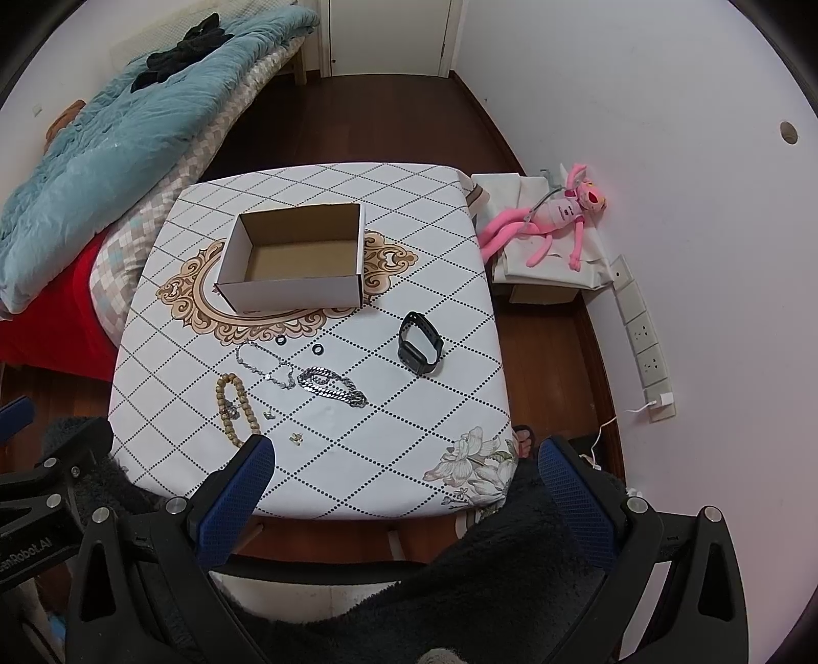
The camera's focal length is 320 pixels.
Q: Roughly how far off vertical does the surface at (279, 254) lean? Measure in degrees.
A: 88°.
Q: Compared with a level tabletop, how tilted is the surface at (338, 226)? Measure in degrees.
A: 87°.
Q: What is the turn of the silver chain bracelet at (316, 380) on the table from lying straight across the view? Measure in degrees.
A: 17°.
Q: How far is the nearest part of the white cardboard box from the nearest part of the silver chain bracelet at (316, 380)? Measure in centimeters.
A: 7.5 centimetres.
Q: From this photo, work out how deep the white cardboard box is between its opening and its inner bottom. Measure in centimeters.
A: 6.6 centimetres.
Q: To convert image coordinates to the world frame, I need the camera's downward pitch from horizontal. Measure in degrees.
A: 65°.
